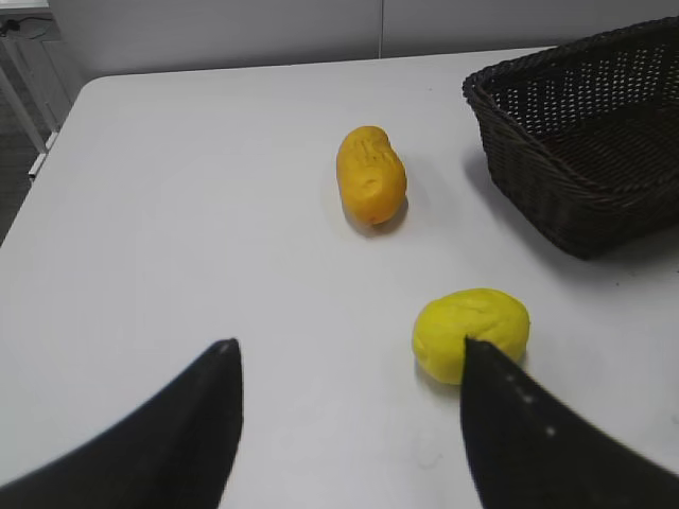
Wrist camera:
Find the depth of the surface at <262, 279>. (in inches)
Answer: 16.8 in
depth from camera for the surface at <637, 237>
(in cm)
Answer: 41.0 cm
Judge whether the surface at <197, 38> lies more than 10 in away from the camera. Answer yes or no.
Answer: yes
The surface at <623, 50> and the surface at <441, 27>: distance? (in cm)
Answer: 22.9 cm
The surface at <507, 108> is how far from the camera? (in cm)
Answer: 47.0 cm
